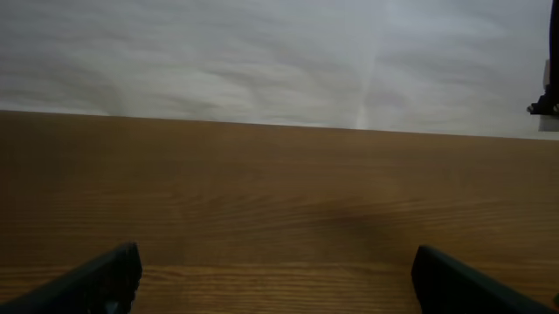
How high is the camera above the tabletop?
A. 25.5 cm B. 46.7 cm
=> A.
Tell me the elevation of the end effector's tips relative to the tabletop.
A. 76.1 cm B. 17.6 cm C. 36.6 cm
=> B.
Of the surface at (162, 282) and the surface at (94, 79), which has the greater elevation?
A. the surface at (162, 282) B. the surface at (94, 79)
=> B.
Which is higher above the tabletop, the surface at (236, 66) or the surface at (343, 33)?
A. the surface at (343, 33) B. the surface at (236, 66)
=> A.
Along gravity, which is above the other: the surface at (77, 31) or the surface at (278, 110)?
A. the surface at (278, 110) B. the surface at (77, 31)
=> B.
